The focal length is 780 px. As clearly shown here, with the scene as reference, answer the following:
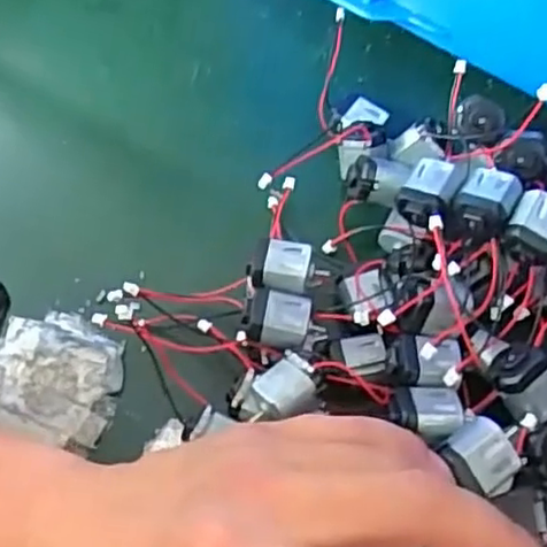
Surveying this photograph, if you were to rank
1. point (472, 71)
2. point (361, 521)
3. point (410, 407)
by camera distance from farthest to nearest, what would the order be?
point (472, 71)
point (410, 407)
point (361, 521)

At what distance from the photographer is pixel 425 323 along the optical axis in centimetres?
26.7

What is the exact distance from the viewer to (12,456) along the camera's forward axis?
228 millimetres

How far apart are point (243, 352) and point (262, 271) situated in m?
0.030

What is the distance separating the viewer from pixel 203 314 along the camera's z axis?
288 mm

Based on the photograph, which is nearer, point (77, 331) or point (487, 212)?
point (487, 212)

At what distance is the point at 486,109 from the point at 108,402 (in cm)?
17.9

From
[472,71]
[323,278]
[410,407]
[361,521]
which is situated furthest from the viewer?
[472,71]

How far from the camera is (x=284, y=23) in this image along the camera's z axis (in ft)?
1.212

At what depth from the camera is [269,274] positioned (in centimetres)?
27.9

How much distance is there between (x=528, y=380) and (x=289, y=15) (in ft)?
0.681

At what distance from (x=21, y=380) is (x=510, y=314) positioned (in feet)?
0.596

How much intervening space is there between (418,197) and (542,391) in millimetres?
77

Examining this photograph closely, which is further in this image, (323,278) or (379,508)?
(323,278)

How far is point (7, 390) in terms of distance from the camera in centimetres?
29.2

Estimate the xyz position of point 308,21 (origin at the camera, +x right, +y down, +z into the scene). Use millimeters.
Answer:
(16, -119, 366)

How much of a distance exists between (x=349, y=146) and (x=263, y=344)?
0.089 m

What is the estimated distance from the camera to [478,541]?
7.20 inches

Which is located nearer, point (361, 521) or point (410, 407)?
point (361, 521)

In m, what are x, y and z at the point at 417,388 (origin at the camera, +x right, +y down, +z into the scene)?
(0.047, 0.038, 0.262)

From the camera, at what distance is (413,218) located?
0.286 metres

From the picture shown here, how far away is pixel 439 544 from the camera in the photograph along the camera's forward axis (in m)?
0.183

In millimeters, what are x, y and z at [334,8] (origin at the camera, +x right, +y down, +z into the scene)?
(27, -118, 345)
